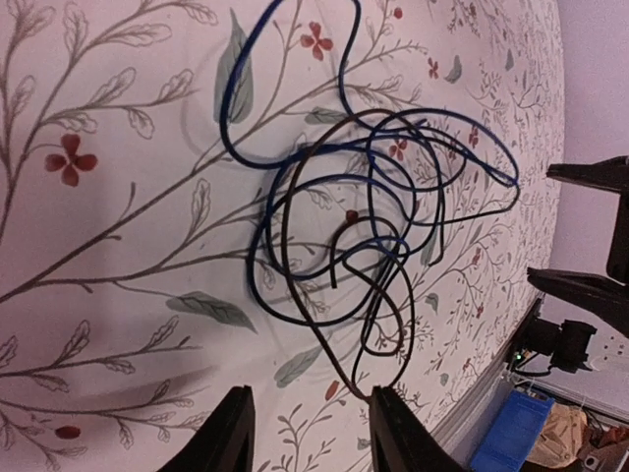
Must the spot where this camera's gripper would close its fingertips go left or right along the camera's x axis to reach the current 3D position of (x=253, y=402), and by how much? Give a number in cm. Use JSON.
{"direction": "left", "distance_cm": 1.8}

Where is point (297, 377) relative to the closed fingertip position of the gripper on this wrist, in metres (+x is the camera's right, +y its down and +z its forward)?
(-0.006, 0.009, 0.038)

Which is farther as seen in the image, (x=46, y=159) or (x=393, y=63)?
(x=393, y=63)

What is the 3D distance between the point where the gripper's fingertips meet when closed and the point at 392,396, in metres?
0.025

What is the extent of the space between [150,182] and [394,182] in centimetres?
10.3

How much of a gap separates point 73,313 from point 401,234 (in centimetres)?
14.0

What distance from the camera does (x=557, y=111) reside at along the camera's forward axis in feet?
1.496

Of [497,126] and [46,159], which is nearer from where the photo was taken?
[46,159]

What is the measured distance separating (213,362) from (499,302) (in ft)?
1.121

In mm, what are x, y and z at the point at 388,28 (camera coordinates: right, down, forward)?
(34, -90, 128)

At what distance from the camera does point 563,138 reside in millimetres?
532

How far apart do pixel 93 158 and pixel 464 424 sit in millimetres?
495

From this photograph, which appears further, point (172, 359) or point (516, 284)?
point (516, 284)

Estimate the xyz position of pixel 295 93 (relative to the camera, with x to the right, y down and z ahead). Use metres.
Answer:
(-0.005, -0.045, 0.104)

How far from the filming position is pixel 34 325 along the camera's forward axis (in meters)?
0.064

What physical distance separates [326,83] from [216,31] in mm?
44

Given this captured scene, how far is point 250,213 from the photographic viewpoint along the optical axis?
102 millimetres

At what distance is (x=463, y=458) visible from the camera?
1.599 feet

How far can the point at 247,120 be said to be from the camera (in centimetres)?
9.5

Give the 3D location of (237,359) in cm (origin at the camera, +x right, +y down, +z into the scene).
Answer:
(-2.6, 4.5, 11.0)

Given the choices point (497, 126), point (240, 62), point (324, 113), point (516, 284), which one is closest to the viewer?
point (240, 62)

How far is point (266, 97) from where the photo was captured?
0.320ft

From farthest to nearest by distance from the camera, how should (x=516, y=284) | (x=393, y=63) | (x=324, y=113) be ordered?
(x=516, y=284)
(x=393, y=63)
(x=324, y=113)

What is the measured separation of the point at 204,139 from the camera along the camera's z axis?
0.087m

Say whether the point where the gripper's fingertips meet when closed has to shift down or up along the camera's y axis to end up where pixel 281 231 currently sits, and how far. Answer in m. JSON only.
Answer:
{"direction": "up", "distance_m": 0.052}

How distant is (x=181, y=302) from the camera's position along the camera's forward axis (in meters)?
0.092

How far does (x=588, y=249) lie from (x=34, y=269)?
2.823 ft
